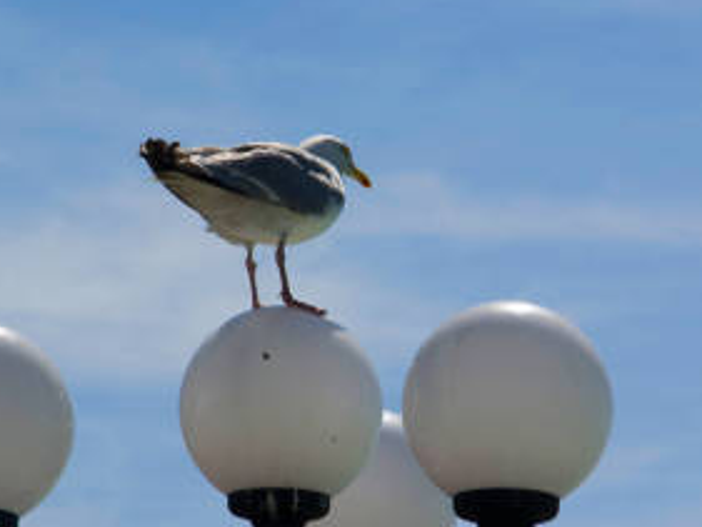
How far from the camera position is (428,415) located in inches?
492

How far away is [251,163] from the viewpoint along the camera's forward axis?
1312cm

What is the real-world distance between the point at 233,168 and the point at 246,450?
1028 mm

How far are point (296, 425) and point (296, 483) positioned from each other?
0.21 meters

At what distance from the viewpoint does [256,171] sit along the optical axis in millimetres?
13117

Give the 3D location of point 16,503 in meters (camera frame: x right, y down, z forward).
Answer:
(-1.02, 0.73, 12.48)

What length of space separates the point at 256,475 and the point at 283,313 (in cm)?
56

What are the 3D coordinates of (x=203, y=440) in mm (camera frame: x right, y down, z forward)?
(-451, 543, 12560)

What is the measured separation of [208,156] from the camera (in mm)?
12882

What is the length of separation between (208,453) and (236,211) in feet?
3.13

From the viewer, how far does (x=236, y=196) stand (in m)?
13.0

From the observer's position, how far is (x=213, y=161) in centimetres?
1284

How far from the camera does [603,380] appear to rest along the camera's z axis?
41.2ft

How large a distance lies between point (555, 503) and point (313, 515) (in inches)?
29.3

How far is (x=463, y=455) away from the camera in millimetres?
12378

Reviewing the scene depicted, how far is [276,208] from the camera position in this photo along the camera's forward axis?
1327 cm

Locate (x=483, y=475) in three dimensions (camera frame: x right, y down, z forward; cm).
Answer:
(40, 64, 1237)

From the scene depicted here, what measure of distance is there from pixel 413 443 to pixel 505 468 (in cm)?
42
